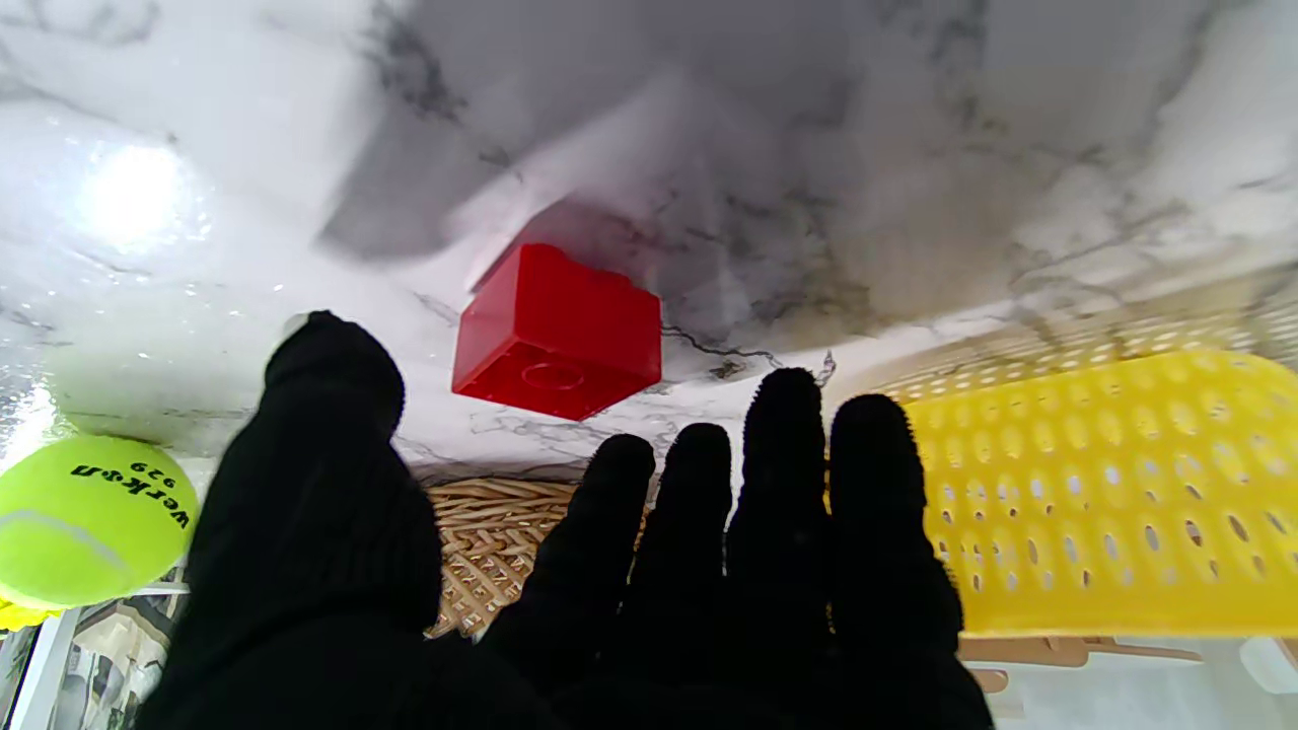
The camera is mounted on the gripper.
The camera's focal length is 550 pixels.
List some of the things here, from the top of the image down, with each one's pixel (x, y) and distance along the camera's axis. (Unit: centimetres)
1. red toy block: [546, 332]; 9.8 cm
2. yellow plastic basket: [1156, 495]; 11.4 cm
3. green tennis ball: [84, 519]; 19.2 cm
4. brown wicker basket: [493, 529]; 25.2 cm

